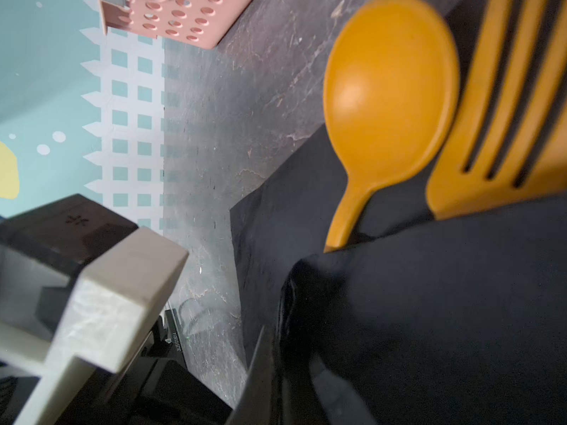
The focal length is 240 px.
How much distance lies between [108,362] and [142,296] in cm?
2.2

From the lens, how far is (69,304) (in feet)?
0.212

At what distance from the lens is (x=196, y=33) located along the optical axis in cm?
18.4

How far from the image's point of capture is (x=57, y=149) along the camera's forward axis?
0.492 metres

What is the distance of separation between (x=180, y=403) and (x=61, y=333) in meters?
0.067

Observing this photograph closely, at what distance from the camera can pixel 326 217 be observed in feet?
0.316

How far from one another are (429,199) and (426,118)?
19 millimetres

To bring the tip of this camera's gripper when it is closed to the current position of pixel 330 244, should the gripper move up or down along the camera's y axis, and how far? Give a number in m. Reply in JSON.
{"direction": "up", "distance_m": 0.036}

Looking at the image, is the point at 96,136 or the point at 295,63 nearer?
the point at 295,63

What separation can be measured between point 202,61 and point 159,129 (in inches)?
15.90

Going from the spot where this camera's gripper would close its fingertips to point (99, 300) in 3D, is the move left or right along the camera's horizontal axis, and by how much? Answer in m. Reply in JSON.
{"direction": "left", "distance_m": 0.047}

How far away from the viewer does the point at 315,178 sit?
10.1 centimetres

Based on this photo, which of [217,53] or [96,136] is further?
[96,136]

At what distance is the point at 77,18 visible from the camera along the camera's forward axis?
468 millimetres

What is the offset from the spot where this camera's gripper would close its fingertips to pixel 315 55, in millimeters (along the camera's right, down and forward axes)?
(17, -112, 7)

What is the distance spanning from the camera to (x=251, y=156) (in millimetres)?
157

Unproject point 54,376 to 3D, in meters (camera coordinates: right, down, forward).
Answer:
(-0.068, 0.045, 0.071)

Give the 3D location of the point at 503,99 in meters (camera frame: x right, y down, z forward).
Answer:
(0.046, -0.022, 0.050)

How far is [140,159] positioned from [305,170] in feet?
1.979

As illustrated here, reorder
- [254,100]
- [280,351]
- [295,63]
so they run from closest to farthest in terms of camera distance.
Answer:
[280,351], [295,63], [254,100]

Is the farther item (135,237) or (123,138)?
(123,138)

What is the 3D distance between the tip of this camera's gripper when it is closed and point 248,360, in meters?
0.071

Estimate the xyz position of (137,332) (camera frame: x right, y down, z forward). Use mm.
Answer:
(-42, 32, 68)

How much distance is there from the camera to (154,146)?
1.926 feet

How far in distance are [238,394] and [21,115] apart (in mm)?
634

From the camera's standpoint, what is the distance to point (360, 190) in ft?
0.253

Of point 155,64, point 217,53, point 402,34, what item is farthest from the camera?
point 155,64
